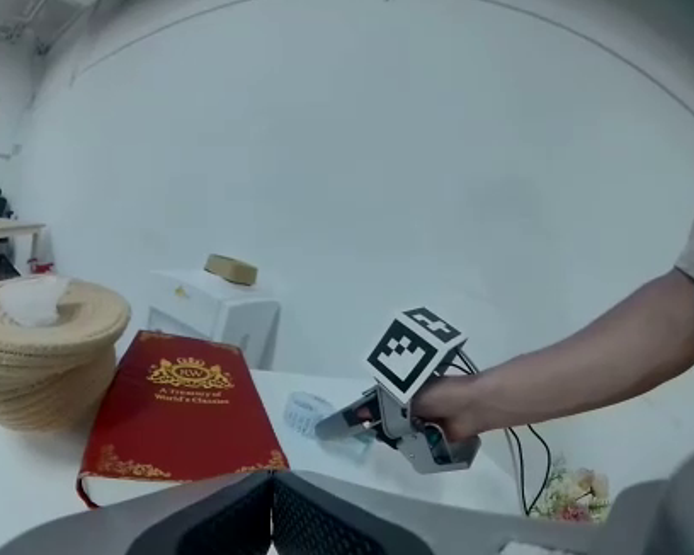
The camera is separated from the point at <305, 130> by 33.3 inches.
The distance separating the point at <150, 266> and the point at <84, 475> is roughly 44.9 inches.
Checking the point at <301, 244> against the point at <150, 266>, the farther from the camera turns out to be the point at <150, 266>.
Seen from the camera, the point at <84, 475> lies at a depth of 3.2 inches.
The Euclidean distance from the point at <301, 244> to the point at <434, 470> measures 28.4 inches.
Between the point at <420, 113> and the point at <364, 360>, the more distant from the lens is the point at <420, 113>.
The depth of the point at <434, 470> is 8.5 inches.
